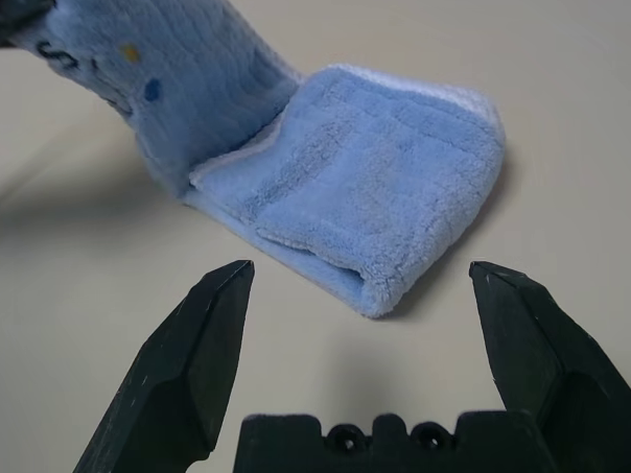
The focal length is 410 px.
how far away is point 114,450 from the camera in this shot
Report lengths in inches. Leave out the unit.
2.5
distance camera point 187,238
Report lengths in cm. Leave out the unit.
23.3
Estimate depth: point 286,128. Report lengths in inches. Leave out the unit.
9.6
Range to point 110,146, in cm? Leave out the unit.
31.4
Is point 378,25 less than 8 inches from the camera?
No.
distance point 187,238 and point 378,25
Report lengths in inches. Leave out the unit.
9.3
